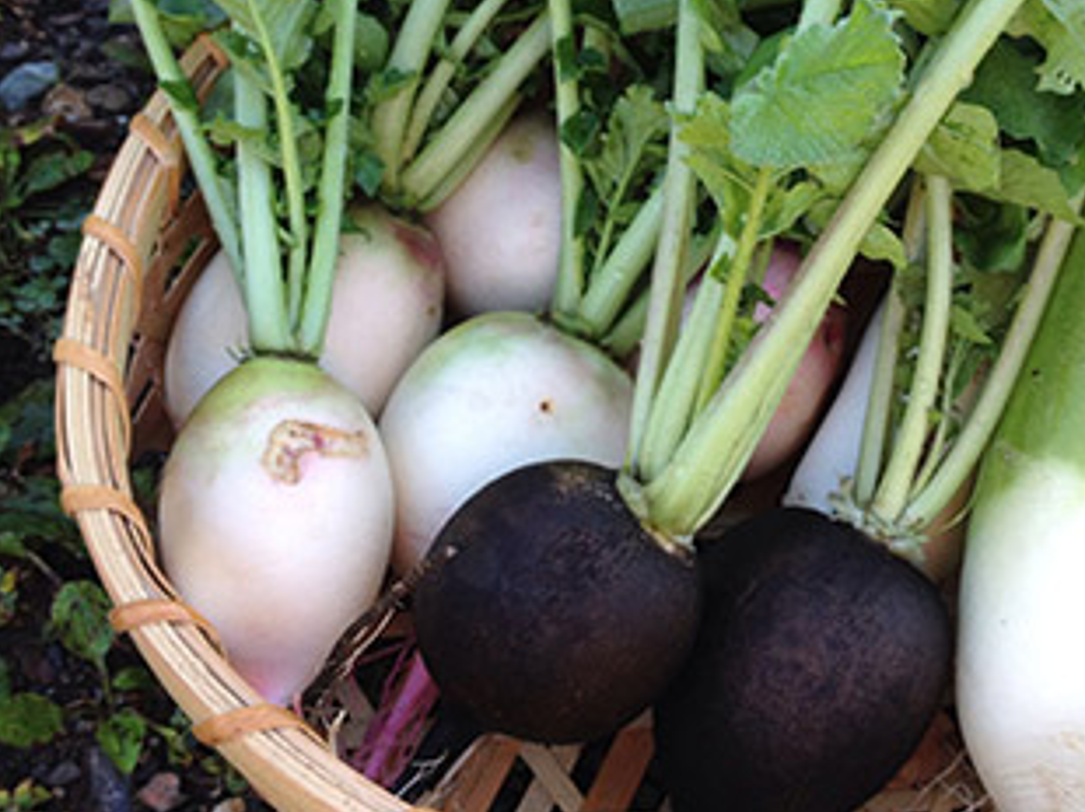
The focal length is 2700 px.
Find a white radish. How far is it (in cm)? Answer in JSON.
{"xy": [278, 519], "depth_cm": 78.2}
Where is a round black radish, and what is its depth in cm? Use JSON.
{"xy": [799, 680], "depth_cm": 77.3}
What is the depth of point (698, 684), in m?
0.788
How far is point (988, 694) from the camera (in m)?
0.806
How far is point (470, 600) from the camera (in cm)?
76.1
